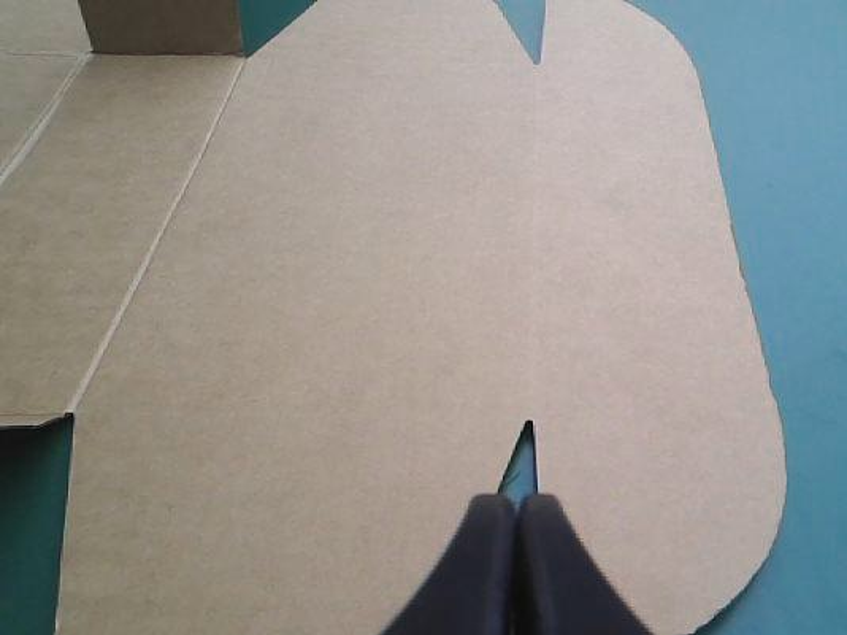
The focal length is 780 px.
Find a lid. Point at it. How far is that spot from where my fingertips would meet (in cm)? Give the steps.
Where the fingertips would meet: pixel (514, 550), depth ≈ 12.2 cm
Lid: pixel (444, 254), depth ≈ 37.7 cm
Forward = object depth - fingertip depth = 37.7 - 12.2 = 25.5 cm
Right of the fingertips ≈ -3.1 cm
Down from the fingertips ≈ -7.5 cm
Total distance = sqrt(forward^2 + right^2 + down^2) = sqrt(25.5^2 + (-3.1)^2 + (-7.5)^2) = 26.8 cm
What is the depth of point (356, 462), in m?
0.300
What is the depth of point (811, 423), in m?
0.319
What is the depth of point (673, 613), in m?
0.266
